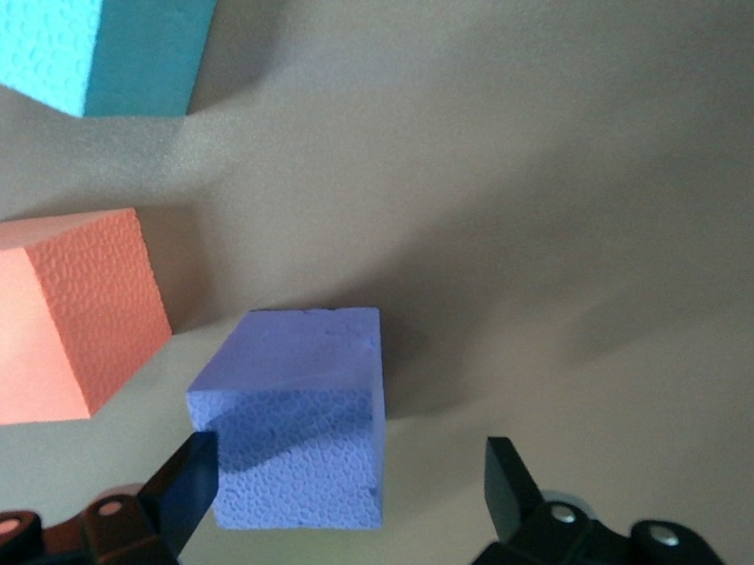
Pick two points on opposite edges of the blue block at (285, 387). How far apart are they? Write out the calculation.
Actual span ≈ 8.0 cm
Edges: (285, 311), (287, 528)
Span in pixels = √((287 − 285)² + (528 − 311)²) = 217 px
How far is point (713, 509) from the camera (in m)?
0.223
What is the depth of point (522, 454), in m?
0.216
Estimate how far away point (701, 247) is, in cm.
17.6
